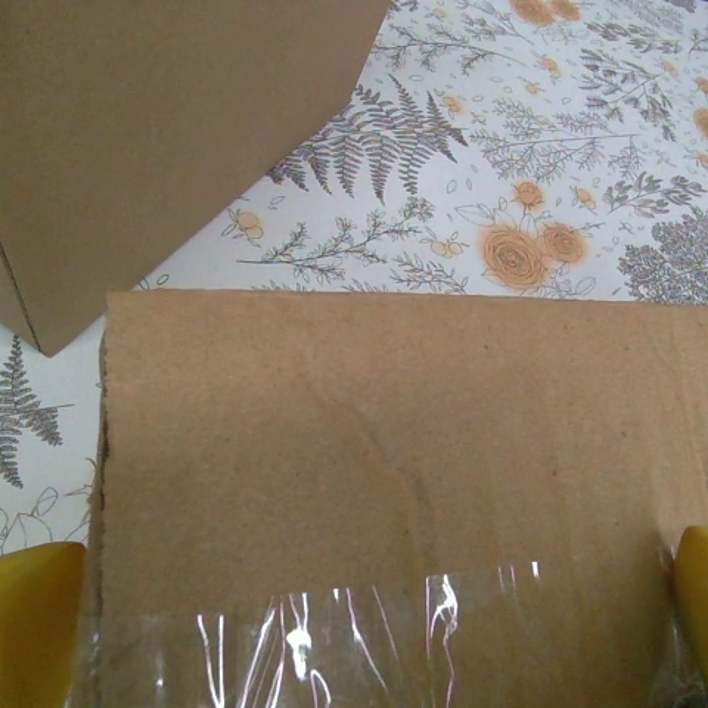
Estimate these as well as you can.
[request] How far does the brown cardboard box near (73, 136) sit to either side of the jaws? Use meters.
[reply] 0.081 meters to the left.
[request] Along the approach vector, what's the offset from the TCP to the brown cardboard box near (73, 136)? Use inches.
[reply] 3.6 inches.
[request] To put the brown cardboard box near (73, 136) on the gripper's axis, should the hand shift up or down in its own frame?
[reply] Up.
